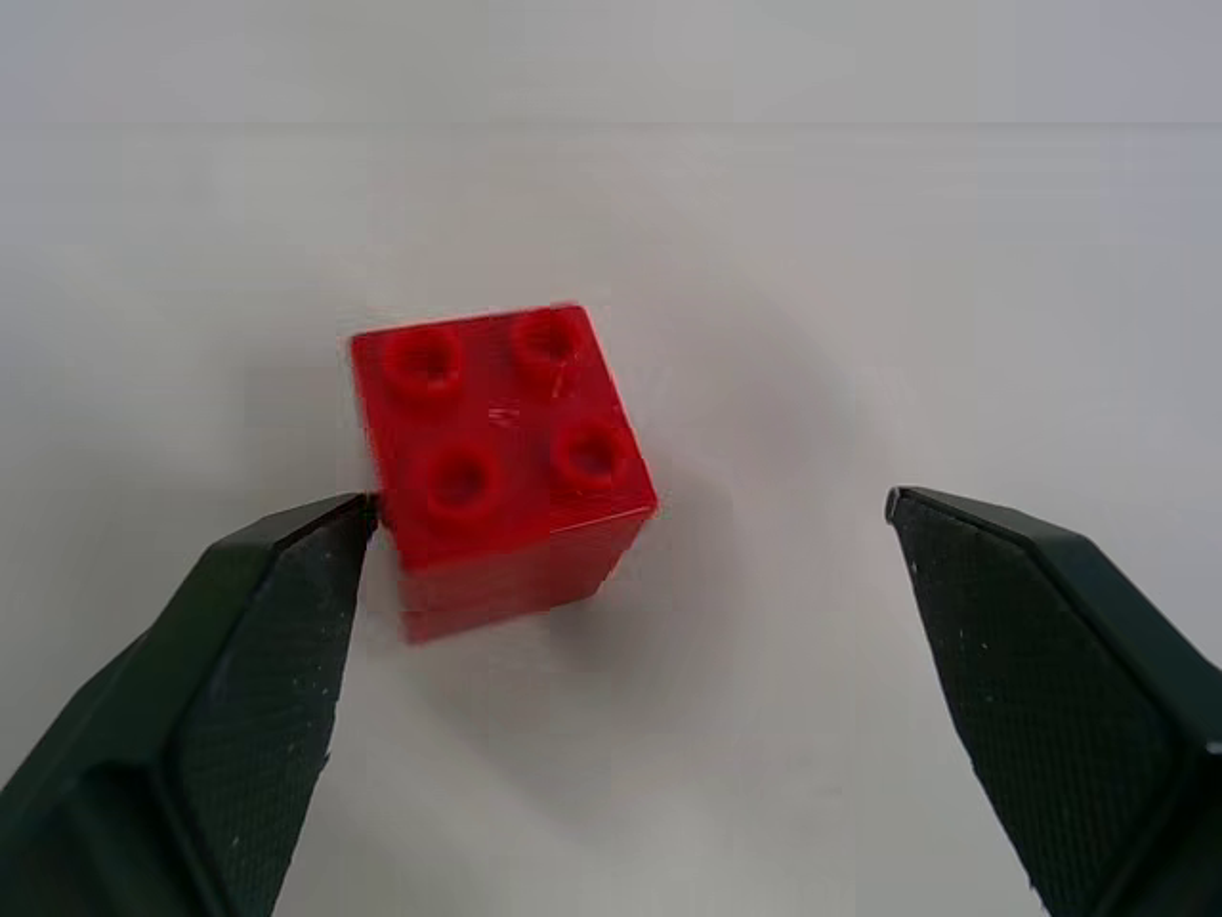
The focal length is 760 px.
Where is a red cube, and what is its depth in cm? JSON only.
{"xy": [520, 495], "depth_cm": 9.5}
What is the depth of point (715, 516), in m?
0.129
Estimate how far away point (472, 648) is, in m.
0.119
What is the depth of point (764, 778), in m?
0.111
